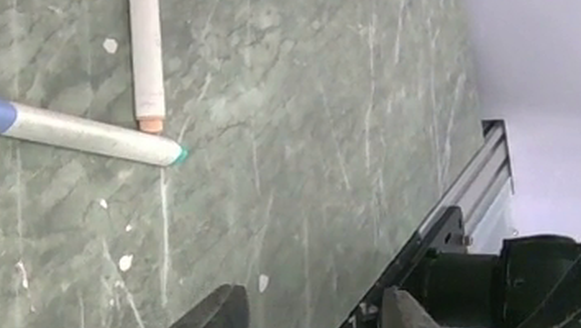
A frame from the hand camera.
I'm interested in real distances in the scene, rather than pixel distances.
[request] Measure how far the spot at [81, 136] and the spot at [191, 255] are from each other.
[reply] 91 millimeters
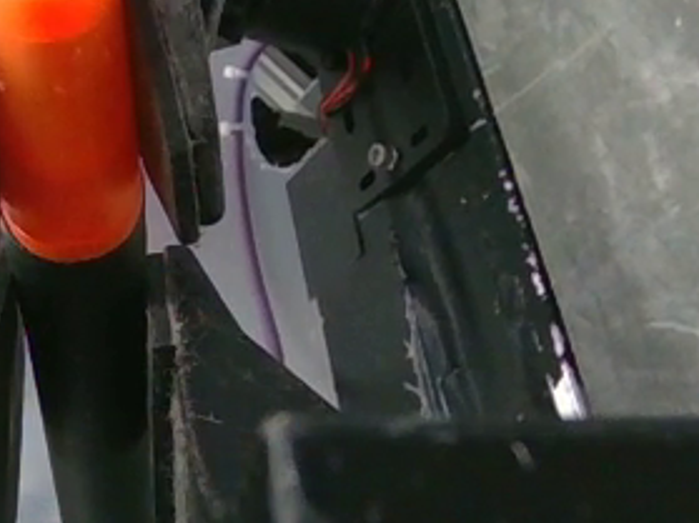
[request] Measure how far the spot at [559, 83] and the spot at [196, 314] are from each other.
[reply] 321 millimeters
